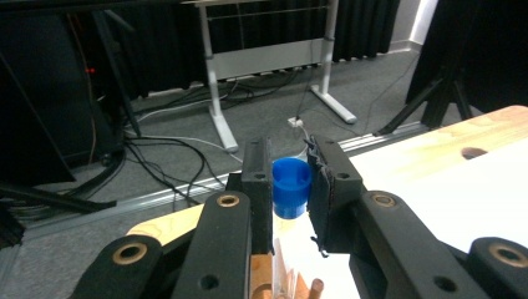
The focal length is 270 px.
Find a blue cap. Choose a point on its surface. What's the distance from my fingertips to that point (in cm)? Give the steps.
Where the fingertips would meet: pixel (288, 165), depth ≈ 11.2 cm
Blue cap: pixel (292, 173), depth ≈ 9.5 cm
Ahead = object depth - fingertip depth = 9.5 - 11.2 = -1.7 cm
Right of the fingertips ≈ -0.1 cm
Down from the fingertips ≈ 0.2 cm
Total distance = √(ahead² + right² + down²) = √((-1.7)² + (-0.1)² + 0.2²) = 1.7 cm
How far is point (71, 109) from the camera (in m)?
1.056
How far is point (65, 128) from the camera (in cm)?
107.9
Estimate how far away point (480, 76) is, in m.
1.235
